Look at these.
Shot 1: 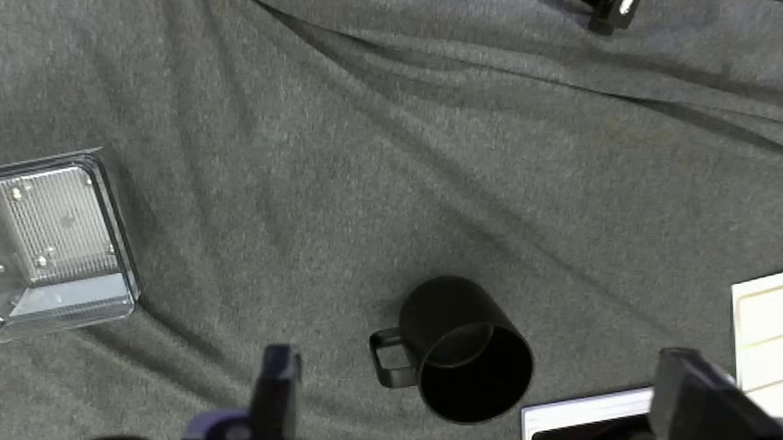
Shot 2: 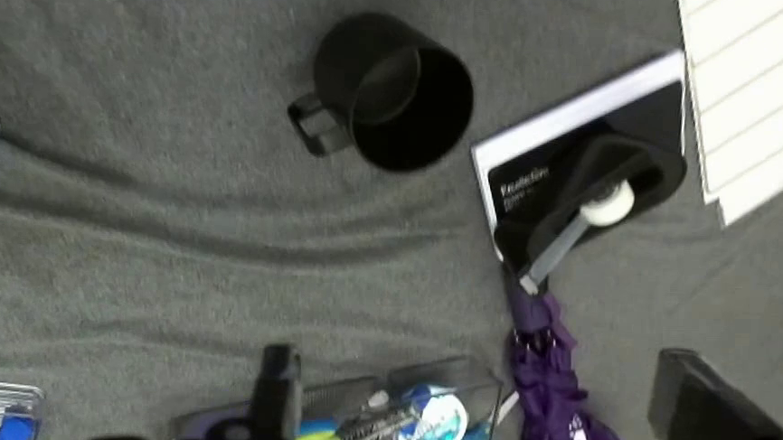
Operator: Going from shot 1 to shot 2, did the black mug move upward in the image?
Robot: Yes.
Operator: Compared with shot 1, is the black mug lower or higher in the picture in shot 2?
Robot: Higher.
